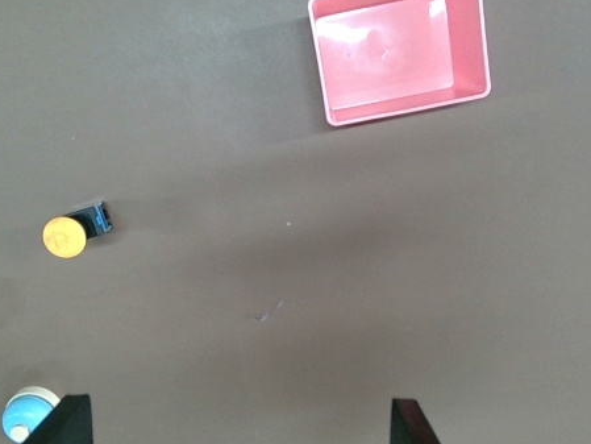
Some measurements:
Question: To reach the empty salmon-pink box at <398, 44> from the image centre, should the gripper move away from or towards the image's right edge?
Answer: Towards.

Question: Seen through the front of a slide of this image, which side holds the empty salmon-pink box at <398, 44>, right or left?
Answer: Right.

